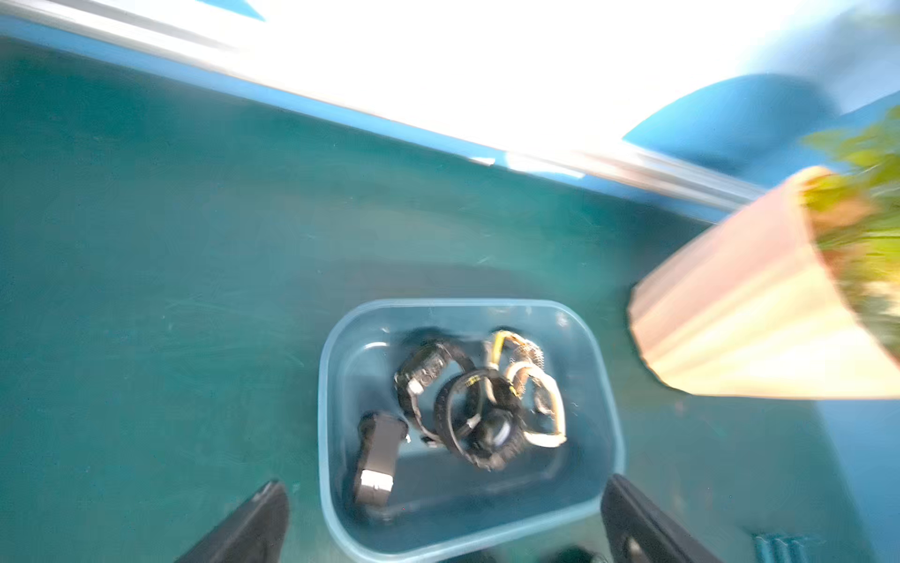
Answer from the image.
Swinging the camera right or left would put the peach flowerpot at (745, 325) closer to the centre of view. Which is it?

right

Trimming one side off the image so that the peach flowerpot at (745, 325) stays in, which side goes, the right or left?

left

